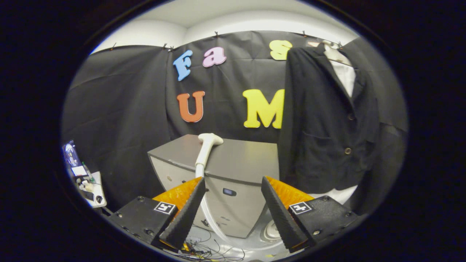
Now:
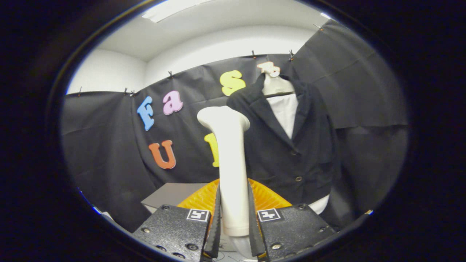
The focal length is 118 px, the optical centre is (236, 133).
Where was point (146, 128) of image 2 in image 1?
[179, 79]
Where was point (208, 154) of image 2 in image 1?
[242, 111]
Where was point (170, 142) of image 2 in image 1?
[203, 93]
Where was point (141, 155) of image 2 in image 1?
[165, 105]
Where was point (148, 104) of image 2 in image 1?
[187, 57]
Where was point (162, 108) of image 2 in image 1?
[202, 60]
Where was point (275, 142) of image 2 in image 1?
[336, 99]
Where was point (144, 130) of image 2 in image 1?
[176, 80]
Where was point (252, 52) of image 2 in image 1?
[303, 32]
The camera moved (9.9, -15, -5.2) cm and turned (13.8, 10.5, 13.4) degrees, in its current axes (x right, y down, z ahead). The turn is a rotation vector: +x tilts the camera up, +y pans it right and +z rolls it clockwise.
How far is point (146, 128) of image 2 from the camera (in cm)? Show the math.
Match in image 1: (179, 79)
Lens distortion: too large to triangulate
Estimated depth ≈ 88.6 cm
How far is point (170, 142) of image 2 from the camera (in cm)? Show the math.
Match in image 1: (203, 93)
Lens distortion: too large to triangulate
Estimated depth ≈ 90.4 cm
